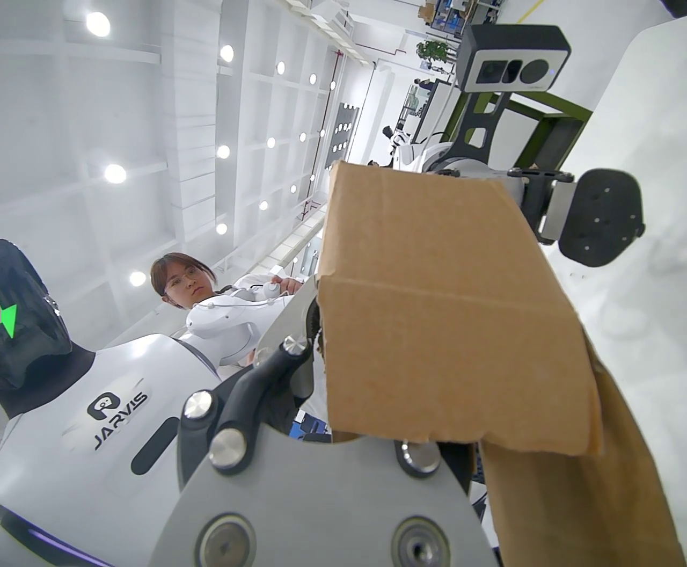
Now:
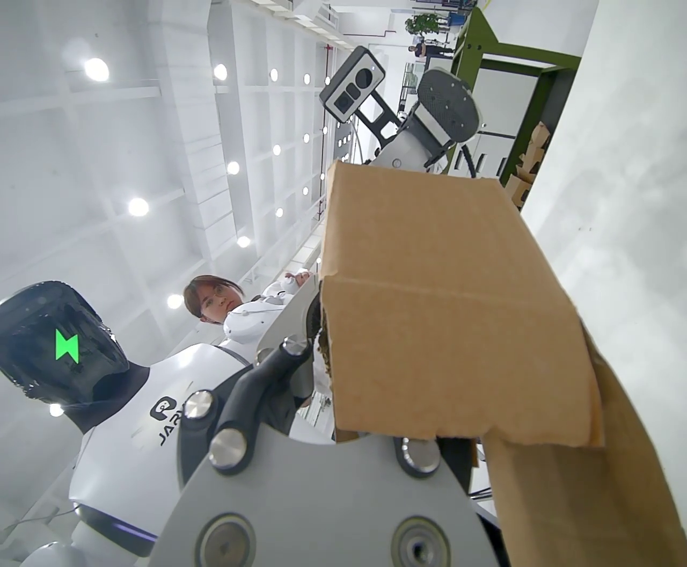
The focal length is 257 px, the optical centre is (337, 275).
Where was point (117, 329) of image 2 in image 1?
[67, 300]
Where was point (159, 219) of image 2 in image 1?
[136, 191]
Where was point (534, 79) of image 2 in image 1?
[535, 122]
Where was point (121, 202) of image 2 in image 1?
[97, 166]
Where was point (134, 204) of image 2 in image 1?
[111, 170]
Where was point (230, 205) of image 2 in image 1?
[213, 189]
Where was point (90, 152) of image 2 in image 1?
[73, 108]
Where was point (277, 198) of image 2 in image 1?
[263, 191]
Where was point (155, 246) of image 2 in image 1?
[126, 218]
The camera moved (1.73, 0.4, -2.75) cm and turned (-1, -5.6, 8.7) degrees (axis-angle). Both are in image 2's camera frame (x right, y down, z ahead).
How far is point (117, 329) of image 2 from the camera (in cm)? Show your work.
In image 1: (67, 300)
Lens distortion: too large to triangulate
Depth by eye ~ 347.0 cm
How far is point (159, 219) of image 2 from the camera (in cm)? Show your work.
In image 1: (136, 191)
Lens distortion: too large to triangulate
Depth by eye ~ 377.3 cm
